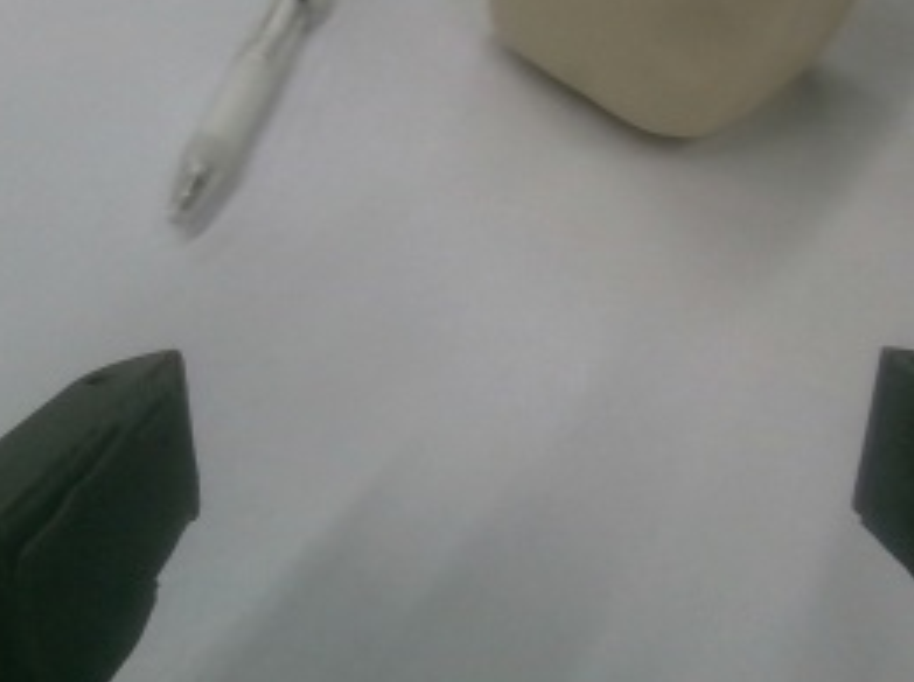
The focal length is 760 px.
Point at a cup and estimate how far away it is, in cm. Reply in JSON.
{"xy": [681, 1], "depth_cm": 16.3}
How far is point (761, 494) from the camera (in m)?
0.145
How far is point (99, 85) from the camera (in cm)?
20.1
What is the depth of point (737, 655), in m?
0.128
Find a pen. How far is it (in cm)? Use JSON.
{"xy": [257, 64], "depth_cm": 19.8}
